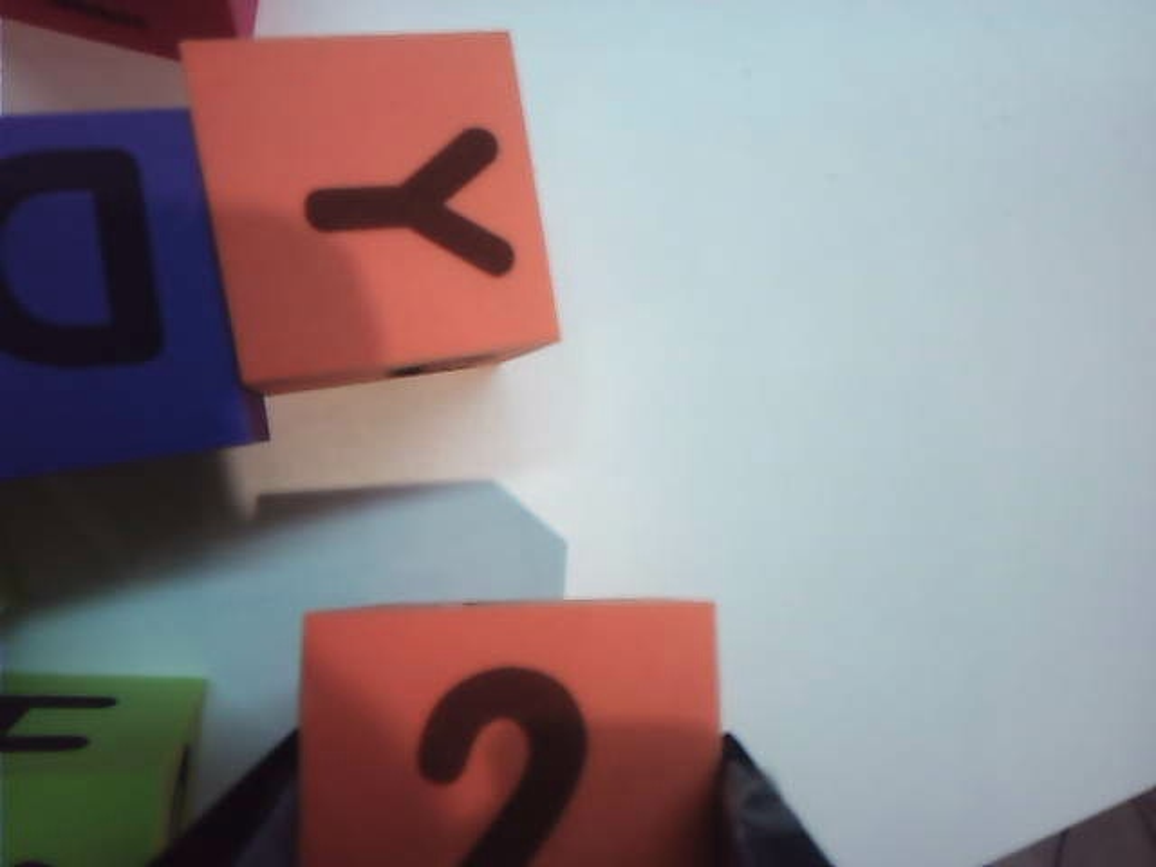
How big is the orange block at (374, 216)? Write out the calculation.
Physical size ≈ 5.1 cm
Edge pixels: (345, 38), (401, 373)
Apparent size = √((401 - 345)² + (373 - 38)²) = 340 px
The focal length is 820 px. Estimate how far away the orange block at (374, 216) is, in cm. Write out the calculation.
Depth = focal length × physical size / apparent size = 820 × 5.1 / 340 = 12.3 cm
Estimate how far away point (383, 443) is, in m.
0.176
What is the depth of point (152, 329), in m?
0.118
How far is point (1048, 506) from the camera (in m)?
0.232
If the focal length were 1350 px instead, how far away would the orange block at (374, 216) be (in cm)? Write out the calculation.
Depth = focal length × physical size / apparent size = 1350 × 5.1 / 340 = 20.2 cm
